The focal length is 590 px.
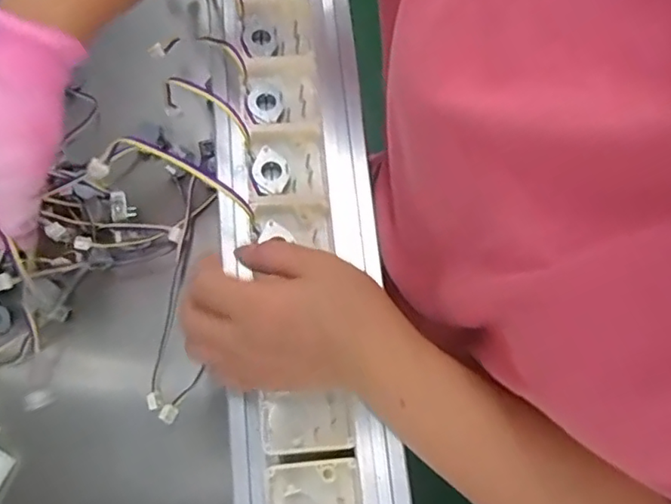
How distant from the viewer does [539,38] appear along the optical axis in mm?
213

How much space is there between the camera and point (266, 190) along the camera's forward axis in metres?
0.375

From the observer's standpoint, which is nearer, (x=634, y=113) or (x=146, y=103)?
(x=634, y=113)

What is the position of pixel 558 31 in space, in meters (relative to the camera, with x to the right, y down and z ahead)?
(0.077, -0.076, 0.207)

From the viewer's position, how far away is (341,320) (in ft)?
0.967

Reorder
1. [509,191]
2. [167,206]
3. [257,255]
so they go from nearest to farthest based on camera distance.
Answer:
1. [509,191]
2. [257,255]
3. [167,206]

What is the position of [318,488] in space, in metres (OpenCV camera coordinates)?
(-0.010, 0.134, 0.330)

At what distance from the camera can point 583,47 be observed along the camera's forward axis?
0.202m

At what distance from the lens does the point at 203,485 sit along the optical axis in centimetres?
75.5

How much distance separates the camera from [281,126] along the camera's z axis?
0.388m

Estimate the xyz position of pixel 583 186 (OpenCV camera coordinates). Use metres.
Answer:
(0.086, -0.023, 0.208)

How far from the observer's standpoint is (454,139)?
254 mm

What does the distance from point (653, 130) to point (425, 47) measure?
4.22 inches

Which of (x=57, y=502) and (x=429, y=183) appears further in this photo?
(x=57, y=502)

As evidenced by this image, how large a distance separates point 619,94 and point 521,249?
64 mm

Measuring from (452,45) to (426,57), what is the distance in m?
0.020

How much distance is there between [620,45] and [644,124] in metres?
0.027

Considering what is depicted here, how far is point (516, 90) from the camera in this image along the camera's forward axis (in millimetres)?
223

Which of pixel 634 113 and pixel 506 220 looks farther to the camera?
pixel 506 220

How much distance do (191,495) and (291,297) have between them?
0.566 m

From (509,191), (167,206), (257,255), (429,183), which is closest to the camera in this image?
(509,191)

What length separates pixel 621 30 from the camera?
0.192 meters

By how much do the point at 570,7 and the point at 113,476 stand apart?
0.741 meters
